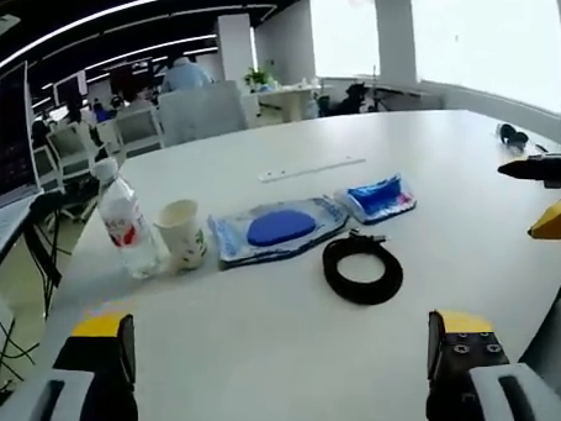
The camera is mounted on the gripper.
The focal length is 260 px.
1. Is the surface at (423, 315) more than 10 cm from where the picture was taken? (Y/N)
Y
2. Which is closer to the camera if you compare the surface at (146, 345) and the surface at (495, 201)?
the surface at (146, 345)
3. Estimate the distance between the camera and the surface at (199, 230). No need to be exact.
roughly 34 cm
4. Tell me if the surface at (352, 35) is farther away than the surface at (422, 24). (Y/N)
Y
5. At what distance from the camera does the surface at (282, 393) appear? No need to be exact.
roughly 19 cm
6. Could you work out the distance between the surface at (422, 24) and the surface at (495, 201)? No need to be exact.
roughly 279 cm
